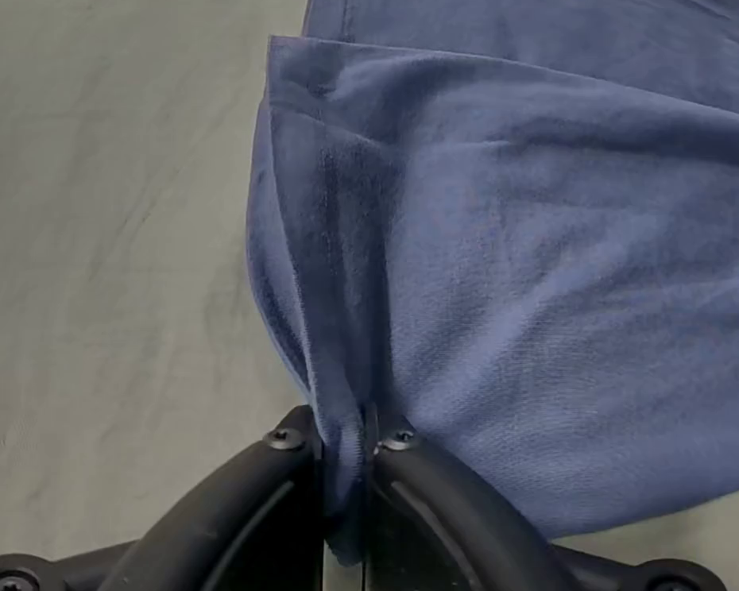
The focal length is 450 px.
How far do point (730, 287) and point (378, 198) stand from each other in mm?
137

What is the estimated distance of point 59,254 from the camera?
0.436ft

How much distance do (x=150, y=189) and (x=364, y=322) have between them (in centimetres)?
8.9

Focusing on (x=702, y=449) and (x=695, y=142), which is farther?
(x=695, y=142)

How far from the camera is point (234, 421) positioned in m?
0.120

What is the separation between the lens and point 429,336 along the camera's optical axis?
12.8 centimetres

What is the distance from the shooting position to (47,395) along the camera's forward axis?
0.381ft

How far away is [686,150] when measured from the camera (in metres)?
0.157

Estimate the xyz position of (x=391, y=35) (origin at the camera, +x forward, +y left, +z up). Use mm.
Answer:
(174, -11, 112)

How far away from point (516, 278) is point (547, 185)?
0.128ft

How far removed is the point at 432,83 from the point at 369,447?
0.131 metres

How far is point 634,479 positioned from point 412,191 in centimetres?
11.7

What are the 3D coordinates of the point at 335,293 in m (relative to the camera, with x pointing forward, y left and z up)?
(0.128, 0.009, 0.000)

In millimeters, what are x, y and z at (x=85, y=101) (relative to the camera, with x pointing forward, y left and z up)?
(158, 124, 80)

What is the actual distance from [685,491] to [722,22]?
0.294 m

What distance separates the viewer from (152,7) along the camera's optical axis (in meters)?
0.183

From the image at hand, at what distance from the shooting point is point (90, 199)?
0.463 ft

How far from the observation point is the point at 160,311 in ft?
0.424

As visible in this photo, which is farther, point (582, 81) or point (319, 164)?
point (582, 81)

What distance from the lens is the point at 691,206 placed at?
5.82 inches

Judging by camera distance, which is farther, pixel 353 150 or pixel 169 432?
pixel 353 150
